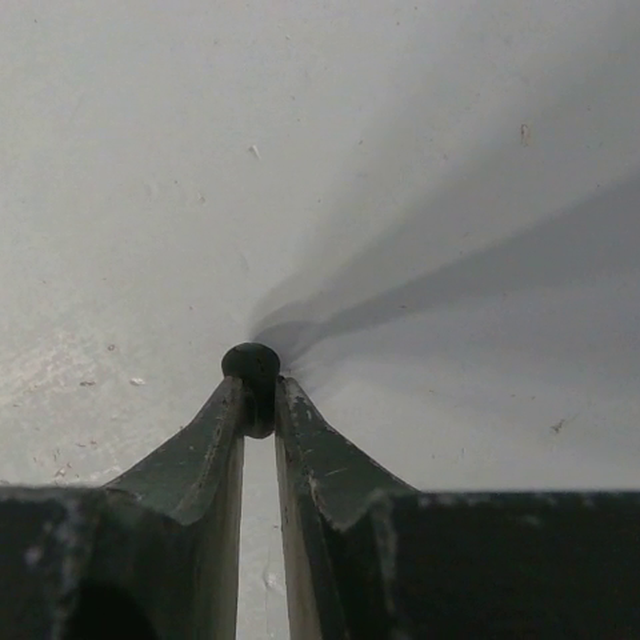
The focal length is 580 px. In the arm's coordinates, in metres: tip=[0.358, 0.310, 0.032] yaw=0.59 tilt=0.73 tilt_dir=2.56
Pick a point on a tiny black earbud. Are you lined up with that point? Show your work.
Tiny black earbud: pixel (252, 366)
Where the gripper would land if lowered straight down: (278, 369)
Offset right in the picture ≈ -0.004 m
Offset up in the picture ≈ 0.004 m
Picture right, in the arm's axes = (cos(yaw), sin(yaw)) = (cos(0.59), sin(0.59)) = (0.831, 0.556)
Picture up, in the arm's axes = (-sin(yaw), cos(yaw)) = (-0.556, 0.831)
Move = offset right × picture right + offset up × picture up = -0.004 × (0.831, 0.556) + 0.004 × (-0.556, 0.831) = (-0.006, 0.001) m
Goal = tip + move = (0.358, 0.310) + (-0.006, 0.001) = (0.352, 0.311) m
Length of the move = √((-0.006)² + 0.001²) = 0.006 m
Lined up (within 0.02 m)? 0.006 < 0.02, so yes
